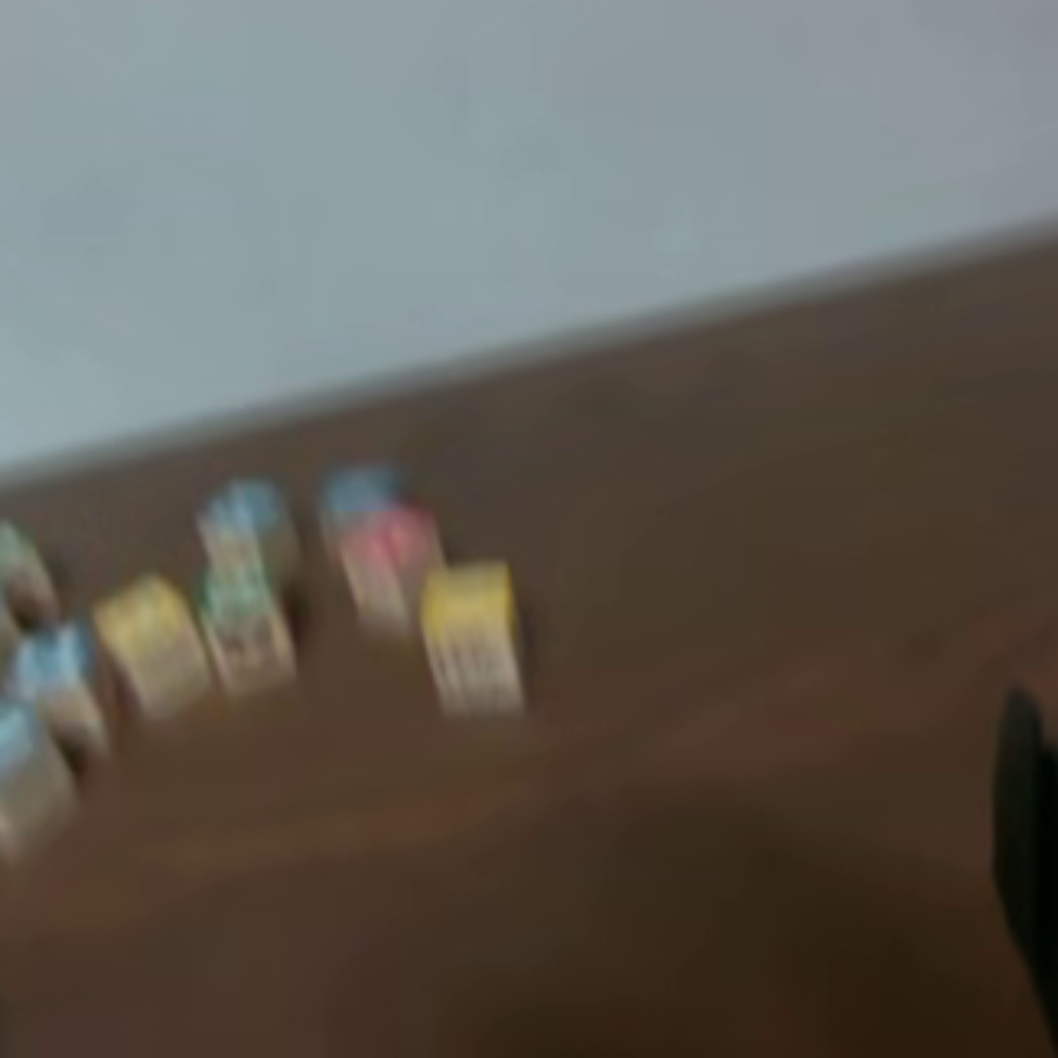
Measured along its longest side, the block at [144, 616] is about 0.053 m.
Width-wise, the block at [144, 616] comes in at 0.032 m.
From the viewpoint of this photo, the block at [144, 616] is 0.406 m away.
